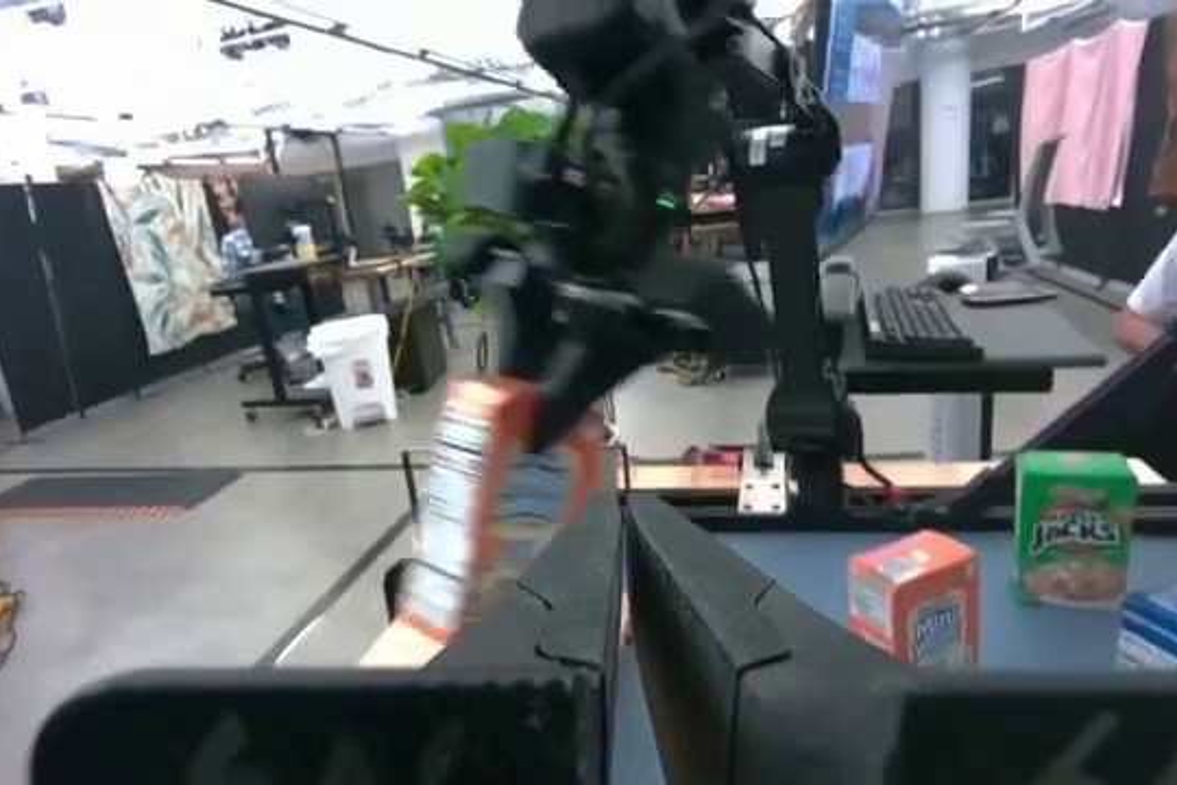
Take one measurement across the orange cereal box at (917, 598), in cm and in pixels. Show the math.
Physical size: about 8.1 cm
Opposite edges: (848, 598), (977, 598)
Size in pixels = 977 - 848 = 129 px
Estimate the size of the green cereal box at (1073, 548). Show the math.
Physical size: about 12.5 cm
Opposite edges: (1071, 604), (1077, 451)
Size in pixels = sqrt((1077 - 1071)^2 + (604 - 451)^2) = 153 px
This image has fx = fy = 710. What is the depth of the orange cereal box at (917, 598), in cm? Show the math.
Depth = focal length * physical size / size in pixels = 710 * 8.1 / 129 = 44.6 cm
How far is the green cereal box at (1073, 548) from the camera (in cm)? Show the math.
Depth = focal length * physical size / size in pixels = 710 * 12.5 / 153 = 58.0 cm
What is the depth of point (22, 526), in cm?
317.5
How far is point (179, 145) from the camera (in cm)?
489.6
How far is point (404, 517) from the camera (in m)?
2.783
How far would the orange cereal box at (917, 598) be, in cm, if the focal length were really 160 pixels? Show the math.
Depth = focal length * physical size / size in pixels = 160 * 8.1 / 129 = 10.0 cm
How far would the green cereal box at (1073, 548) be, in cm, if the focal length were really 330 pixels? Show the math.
Depth = focal length * physical size / size in pixels = 330 * 12.5 / 153 = 27.0 cm
